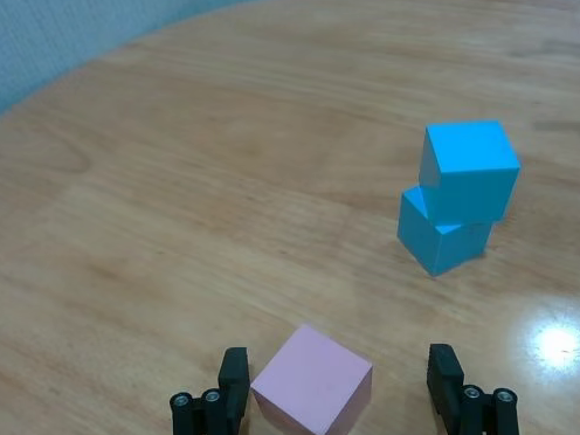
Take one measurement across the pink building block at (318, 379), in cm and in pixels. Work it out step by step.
Actual span ≈ 3.9 cm
Endpoints: (283, 432), (341, 345)
Span in the image = √((341 - 283)² + (432 - 345)²) = 105 px
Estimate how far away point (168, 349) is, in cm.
20.0
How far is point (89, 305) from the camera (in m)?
0.22
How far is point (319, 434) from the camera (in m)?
0.14
